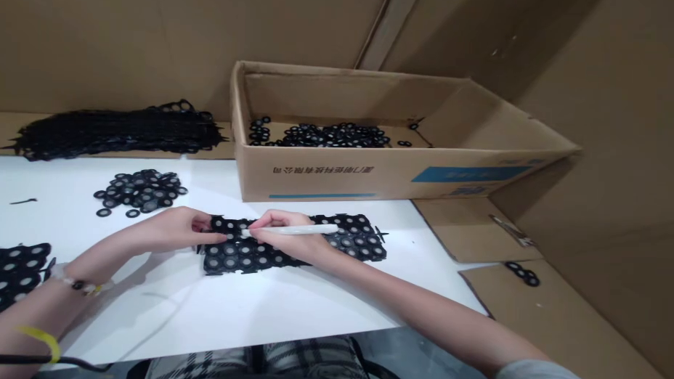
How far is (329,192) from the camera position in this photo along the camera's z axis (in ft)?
1.270

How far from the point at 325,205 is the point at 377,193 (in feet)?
0.302

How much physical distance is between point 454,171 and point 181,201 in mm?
430

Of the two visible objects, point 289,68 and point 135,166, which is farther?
point 289,68

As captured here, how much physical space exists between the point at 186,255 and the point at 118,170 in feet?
0.818

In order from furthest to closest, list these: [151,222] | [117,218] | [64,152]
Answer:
[64,152], [117,218], [151,222]

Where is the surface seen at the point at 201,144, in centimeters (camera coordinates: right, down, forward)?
(-26.8, -12.3, 42.0)

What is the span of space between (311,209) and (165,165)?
0.289 m

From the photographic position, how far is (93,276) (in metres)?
0.148

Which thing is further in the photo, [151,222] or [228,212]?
[228,212]

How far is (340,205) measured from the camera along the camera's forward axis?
16.61 inches

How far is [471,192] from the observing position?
20.10 inches

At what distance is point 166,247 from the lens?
0.649 feet

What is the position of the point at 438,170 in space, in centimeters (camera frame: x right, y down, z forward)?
(14.3, -3.5, 39.5)

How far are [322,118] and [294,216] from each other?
0.384 meters

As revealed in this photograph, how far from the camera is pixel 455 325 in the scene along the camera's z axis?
0.259 metres

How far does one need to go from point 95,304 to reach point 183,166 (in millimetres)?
305

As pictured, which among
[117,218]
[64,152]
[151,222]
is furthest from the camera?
[64,152]

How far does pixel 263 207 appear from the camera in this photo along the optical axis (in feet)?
1.213

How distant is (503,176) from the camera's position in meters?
0.463

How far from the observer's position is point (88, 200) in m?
0.259

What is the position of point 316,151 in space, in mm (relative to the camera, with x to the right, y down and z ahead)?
(-27, -62, 297)
